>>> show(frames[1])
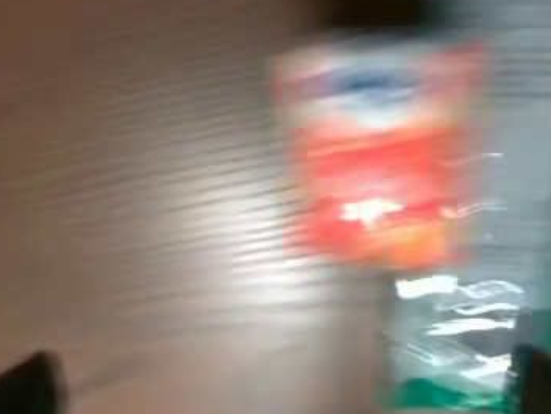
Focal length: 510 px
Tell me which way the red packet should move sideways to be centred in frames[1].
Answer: left
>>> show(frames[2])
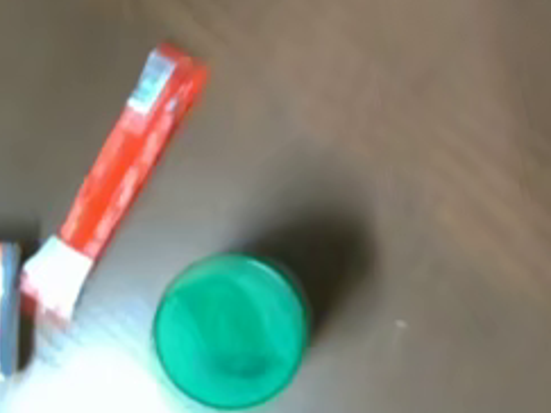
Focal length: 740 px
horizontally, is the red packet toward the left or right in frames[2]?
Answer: left
